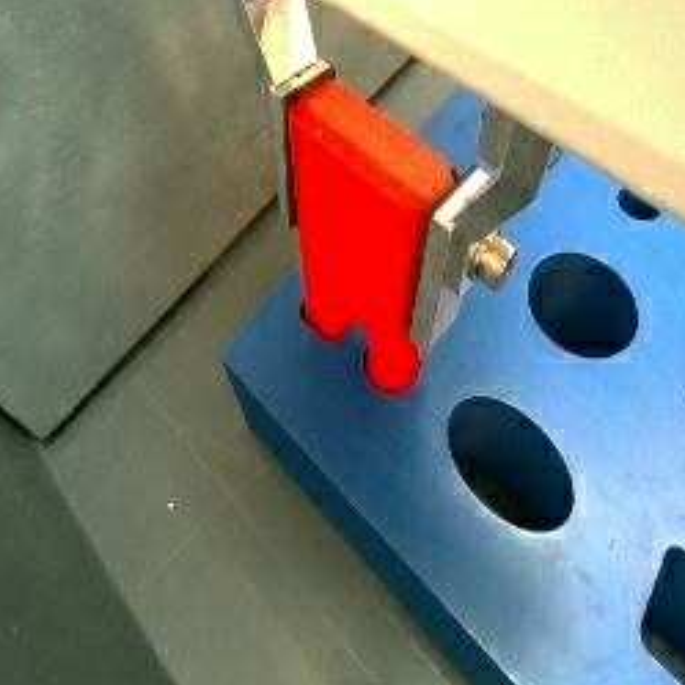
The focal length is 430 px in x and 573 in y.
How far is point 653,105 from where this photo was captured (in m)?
0.059

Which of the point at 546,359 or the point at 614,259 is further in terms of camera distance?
the point at 614,259

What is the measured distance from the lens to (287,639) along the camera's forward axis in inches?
6.82

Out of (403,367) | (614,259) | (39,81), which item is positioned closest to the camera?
(403,367)

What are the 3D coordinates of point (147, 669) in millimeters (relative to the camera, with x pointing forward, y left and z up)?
(165, 76, -96)

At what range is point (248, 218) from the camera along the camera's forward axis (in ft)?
0.901

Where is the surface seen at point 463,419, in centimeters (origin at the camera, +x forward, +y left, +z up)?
(17.2, -4.8, -2.3)

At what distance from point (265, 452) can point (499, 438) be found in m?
0.108

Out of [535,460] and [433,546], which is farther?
[535,460]

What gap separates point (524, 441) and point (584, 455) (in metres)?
0.022

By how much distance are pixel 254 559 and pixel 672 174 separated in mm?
177

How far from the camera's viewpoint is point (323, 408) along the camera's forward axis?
0.539 feet

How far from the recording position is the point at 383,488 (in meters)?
0.149

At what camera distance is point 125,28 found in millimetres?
235

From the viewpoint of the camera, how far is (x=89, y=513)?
20.3 cm

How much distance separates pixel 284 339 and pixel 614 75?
136 mm

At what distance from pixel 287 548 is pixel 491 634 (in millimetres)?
92

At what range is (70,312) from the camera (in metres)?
0.221

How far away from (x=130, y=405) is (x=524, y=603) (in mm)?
198

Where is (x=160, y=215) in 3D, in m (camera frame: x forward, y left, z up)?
(0.246, 0.105, 0.055)

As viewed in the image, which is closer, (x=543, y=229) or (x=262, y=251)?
(x=543, y=229)

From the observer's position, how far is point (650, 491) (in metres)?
0.143

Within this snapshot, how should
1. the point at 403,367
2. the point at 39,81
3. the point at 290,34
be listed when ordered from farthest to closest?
the point at 39,81, the point at 403,367, the point at 290,34
